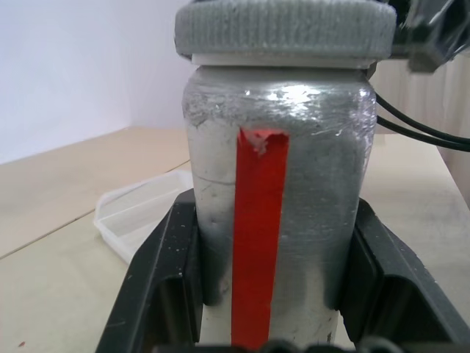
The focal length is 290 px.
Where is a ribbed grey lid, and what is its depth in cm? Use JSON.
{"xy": [322, 29], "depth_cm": 5.4}
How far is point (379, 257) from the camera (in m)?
0.06
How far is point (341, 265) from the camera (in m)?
0.07
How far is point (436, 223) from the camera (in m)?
0.27
